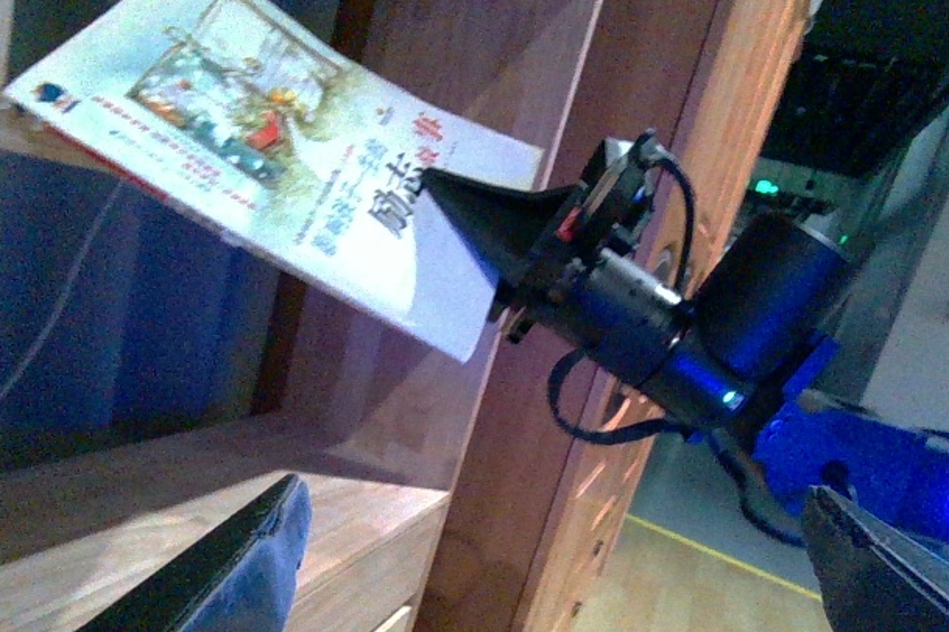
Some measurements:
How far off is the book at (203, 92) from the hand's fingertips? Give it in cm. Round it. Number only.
31
